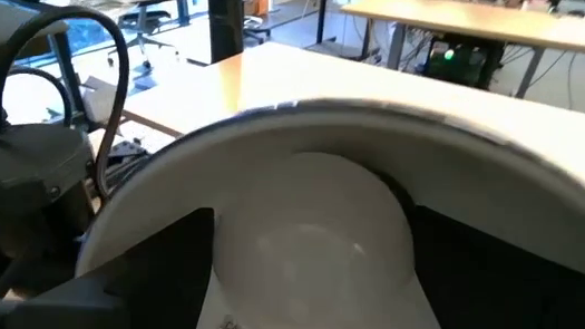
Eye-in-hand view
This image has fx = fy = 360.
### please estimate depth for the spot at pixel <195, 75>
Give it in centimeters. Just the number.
115.2

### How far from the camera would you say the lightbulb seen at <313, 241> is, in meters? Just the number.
0.088

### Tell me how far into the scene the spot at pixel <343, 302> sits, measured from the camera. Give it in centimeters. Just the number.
8.9

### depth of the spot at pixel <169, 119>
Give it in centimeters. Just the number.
88.7

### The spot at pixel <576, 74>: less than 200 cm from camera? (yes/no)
No.

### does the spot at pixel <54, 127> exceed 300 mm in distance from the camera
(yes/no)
No.

